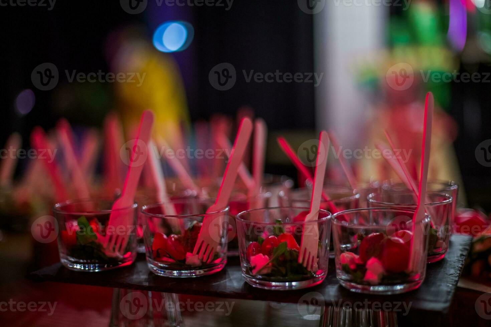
check: width of the clear glass cup at [379, 250] < 7in? True or false?
Answer: True
What does the pink plastic fork at [422, 188] measure lengthwise?
Answer: 6.0in
The red tomato piece at [395, 255] — how wide is it in reality?
Answer: 0.9in
